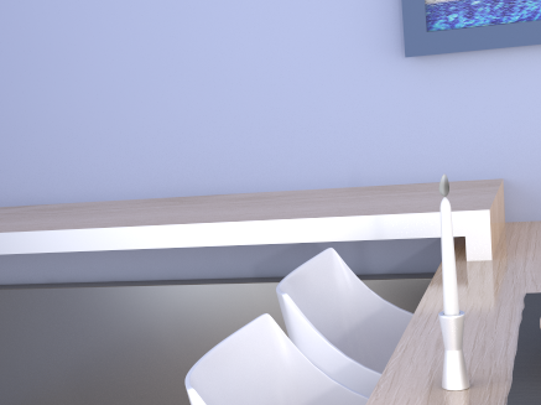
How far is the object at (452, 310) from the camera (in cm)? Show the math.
Edge pixels: (446, 177), (456, 391)
Actual size ≈ 34.0 cm
Apparent size = √((456 - 446)² + (391 - 177)²) = 214 px
Focal length ≈ 1100 px
Depth = focal length · actual size / apparent size = 1100 · 34.0 / 214 = 174.8 cm
